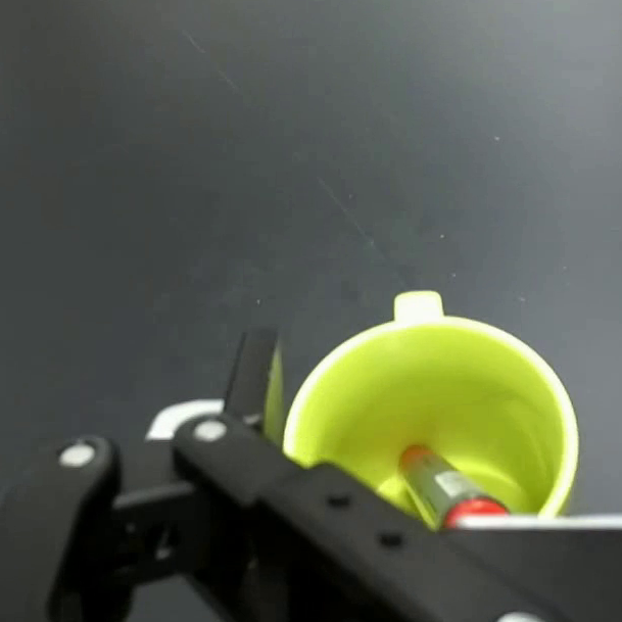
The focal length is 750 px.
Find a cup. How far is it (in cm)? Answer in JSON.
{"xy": [423, 370], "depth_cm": 26.0}
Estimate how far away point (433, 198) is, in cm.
42.6
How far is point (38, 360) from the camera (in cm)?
39.9
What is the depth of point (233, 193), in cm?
46.1
